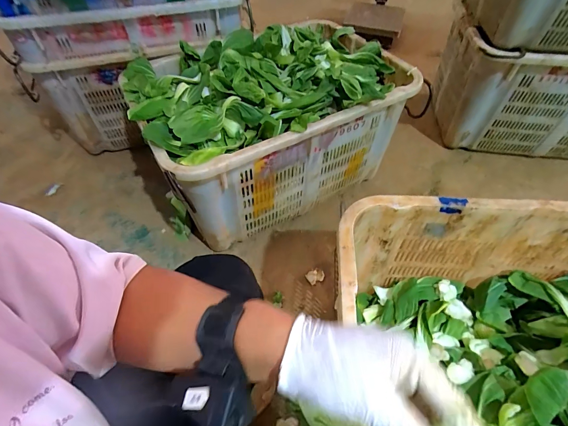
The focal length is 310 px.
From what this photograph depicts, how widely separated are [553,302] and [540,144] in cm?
69.5

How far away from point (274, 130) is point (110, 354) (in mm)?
475

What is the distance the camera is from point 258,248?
0.911 m

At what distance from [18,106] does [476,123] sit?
186.7cm

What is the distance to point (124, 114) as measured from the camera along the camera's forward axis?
1.008 m

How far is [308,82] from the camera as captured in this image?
2.448 feet

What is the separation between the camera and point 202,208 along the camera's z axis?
27.33 inches

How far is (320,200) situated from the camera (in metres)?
0.941

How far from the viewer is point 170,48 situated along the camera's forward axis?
0.882m

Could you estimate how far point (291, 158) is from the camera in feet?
2.338

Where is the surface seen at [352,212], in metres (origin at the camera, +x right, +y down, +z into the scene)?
(0.114, -0.002, 0.523)

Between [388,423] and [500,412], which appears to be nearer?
[388,423]

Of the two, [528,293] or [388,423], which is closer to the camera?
[388,423]

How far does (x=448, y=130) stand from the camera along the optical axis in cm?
119.4

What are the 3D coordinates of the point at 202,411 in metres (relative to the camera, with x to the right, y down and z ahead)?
(-0.057, 0.137, 0.215)

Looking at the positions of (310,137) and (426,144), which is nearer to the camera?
(310,137)

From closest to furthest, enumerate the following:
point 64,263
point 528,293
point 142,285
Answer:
point 64,263
point 142,285
point 528,293

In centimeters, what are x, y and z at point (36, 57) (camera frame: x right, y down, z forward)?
(-64.5, -40.5, 78.9)

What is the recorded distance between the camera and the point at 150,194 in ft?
3.272

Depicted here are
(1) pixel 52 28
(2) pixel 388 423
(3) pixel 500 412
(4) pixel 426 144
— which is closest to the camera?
(2) pixel 388 423

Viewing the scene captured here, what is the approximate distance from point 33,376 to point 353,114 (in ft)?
2.205

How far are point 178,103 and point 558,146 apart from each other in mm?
1200

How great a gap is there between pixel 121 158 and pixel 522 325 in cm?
121.9
